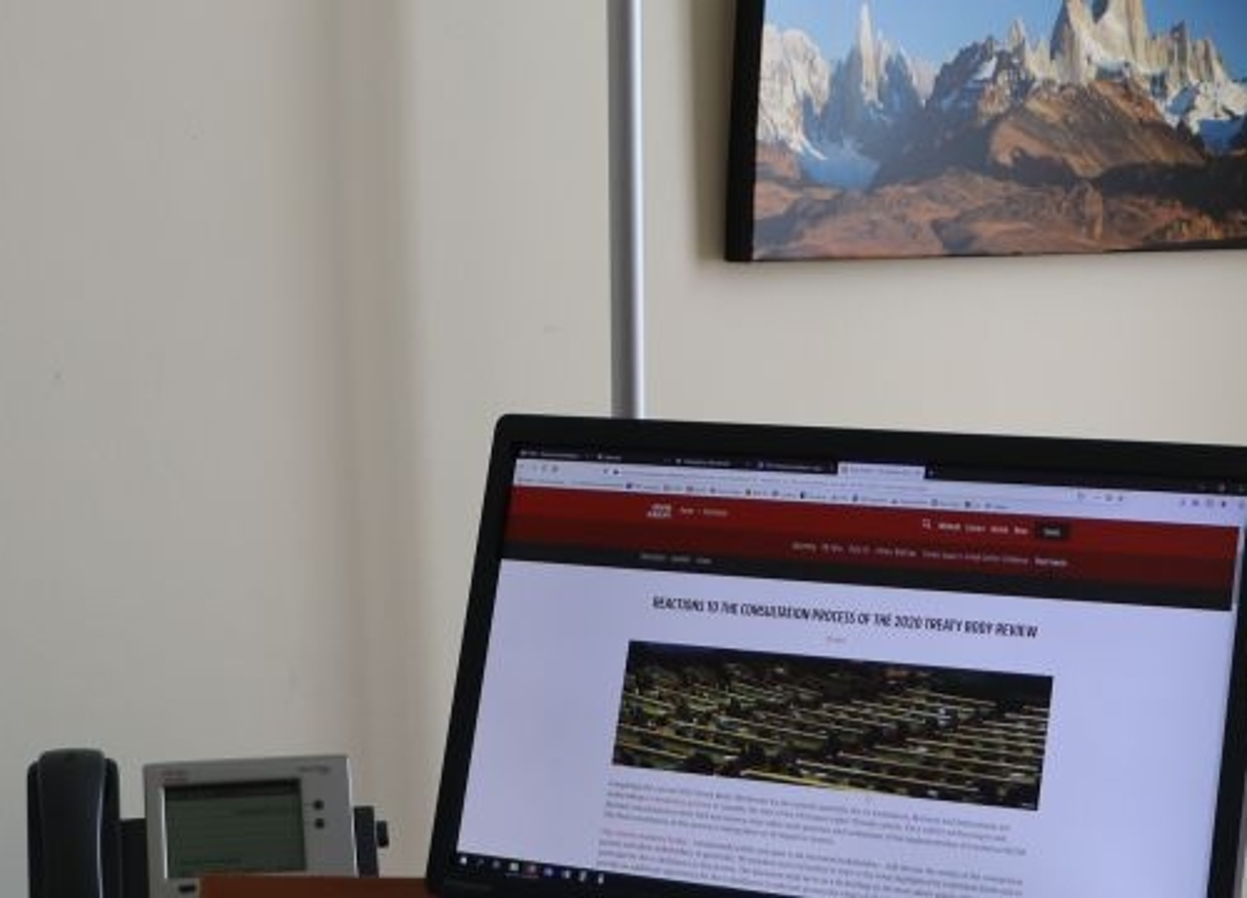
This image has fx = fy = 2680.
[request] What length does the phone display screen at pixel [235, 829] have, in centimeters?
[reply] The true length of the phone display screen at pixel [235, 829], not its pixel size, is 10.0 centimeters.
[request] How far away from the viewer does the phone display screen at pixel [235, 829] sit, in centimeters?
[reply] The camera is separated from the phone display screen at pixel [235, 829] by 198.5 centimeters.
